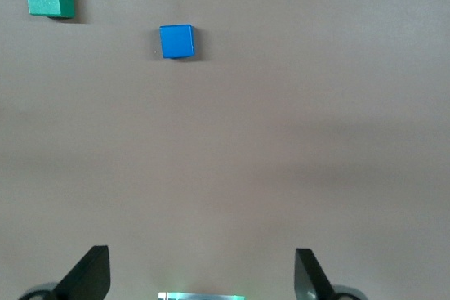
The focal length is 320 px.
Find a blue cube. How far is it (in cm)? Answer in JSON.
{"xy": [175, 41], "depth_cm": 49.9}
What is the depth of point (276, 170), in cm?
62.6
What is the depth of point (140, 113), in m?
0.583
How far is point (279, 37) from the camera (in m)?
0.550
